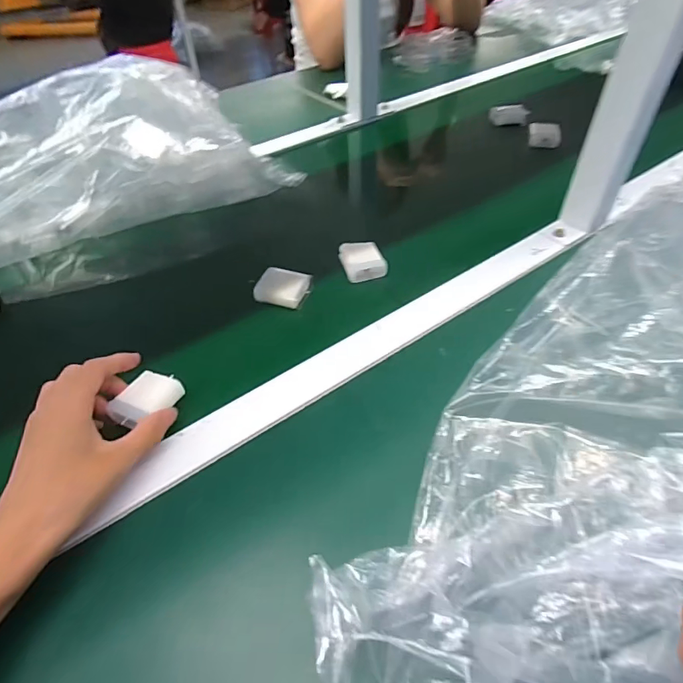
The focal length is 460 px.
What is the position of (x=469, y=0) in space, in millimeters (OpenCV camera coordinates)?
(301, -802, 1069)

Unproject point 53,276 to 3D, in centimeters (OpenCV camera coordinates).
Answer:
(-38.6, -8.7, 60.6)

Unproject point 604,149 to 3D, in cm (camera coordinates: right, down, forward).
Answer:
(27.8, -20.3, 48.4)

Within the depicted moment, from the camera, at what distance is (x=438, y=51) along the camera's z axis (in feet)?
3.376

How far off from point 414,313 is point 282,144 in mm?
460

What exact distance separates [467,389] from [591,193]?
0.301 meters

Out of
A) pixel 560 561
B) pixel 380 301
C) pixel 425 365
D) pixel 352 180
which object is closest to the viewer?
pixel 560 561

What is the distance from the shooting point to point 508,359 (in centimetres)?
39.4

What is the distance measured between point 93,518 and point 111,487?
2.2cm

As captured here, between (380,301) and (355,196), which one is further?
(355,196)

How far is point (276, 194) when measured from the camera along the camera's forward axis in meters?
0.660

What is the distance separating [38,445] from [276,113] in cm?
88.4

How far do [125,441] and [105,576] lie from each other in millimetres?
88

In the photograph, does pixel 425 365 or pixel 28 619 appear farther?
pixel 425 365

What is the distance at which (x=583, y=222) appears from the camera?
538 mm

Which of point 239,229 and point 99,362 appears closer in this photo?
point 99,362

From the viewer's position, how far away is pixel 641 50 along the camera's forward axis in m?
0.419

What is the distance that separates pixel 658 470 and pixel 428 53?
101.3 cm

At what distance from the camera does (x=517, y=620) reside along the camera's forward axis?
266 mm

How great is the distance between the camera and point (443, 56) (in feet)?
3.338

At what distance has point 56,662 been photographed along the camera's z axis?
271 millimetres

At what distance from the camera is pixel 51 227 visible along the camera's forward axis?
566mm

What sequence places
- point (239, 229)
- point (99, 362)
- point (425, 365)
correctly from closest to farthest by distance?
point (99, 362), point (425, 365), point (239, 229)
